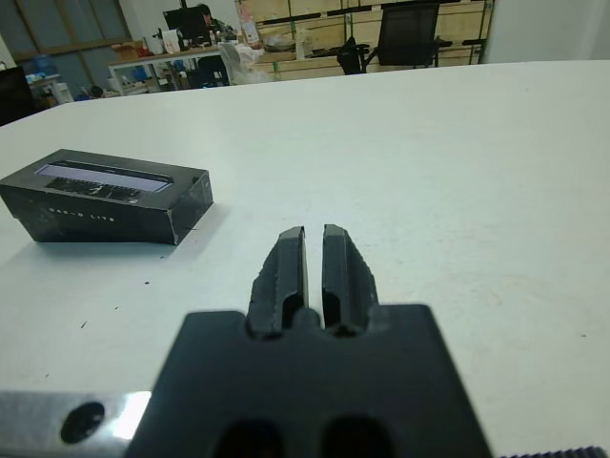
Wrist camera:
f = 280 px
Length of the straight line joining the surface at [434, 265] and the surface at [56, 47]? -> That's roughly 5.460 metres.
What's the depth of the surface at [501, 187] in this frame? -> Around 0.186 metres.
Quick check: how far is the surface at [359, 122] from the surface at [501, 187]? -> Best guess: 0.192 metres.
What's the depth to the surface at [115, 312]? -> Around 0.133 metres.
